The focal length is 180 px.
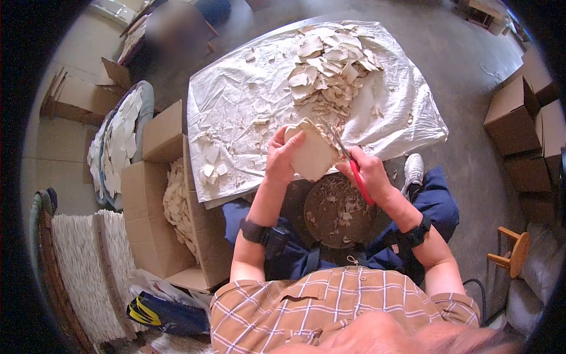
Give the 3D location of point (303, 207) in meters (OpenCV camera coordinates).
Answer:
(0.031, 0.081, 0.766)

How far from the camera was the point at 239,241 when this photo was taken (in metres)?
0.340

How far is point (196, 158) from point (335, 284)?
1.887ft

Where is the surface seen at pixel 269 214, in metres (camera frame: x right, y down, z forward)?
(-0.049, 0.051, 0.336)

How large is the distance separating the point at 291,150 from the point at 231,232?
0.804ft

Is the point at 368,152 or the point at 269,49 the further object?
the point at 269,49

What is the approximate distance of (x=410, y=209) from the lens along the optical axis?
288mm

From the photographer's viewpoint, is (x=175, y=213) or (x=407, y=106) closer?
(x=407, y=106)

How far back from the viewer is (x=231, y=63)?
1.827ft

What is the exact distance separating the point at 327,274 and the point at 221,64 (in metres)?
0.807

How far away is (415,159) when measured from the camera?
640 mm

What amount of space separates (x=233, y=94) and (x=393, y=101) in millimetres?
523

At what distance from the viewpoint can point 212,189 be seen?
55.1 cm

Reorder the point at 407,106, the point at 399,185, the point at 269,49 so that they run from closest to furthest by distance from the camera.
1. the point at 407,106
2. the point at 269,49
3. the point at 399,185

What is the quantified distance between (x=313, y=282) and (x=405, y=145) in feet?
1.359

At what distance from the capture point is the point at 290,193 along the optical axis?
2.558 feet

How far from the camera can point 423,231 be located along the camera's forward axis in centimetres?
27.1

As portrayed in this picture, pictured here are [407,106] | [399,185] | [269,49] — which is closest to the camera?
[407,106]

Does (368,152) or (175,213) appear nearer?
(368,152)

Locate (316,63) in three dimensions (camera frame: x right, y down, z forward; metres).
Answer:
(0.061, -0.375, 0.451)

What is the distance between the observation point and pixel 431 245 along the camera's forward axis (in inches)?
10.25

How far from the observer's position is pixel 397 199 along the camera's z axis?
290 mm

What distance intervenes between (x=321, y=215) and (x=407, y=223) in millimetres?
476
